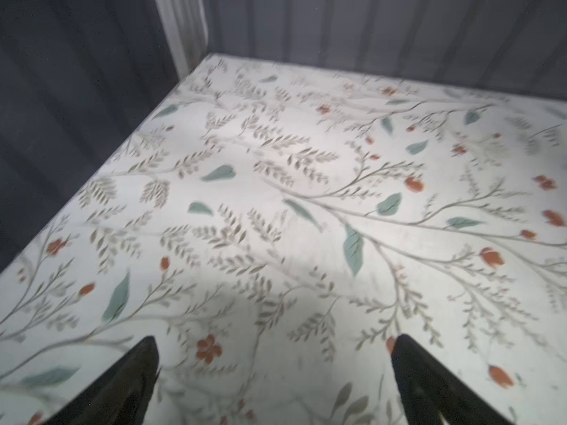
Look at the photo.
Which one's further back, the point at (54, 287) or the point at (51, 58)?
the point at (51, 58)
is the point at (370, 64) nearer to camera compared to the point at (148, 275)
no
What is the depth separation between the point at (138, 340) and the point at (378, 48), the farther of the two?
approx. 20.4 centimetres
Find the distance between the point at (367, 261) and the camera.
approx. 17.2 centimetres
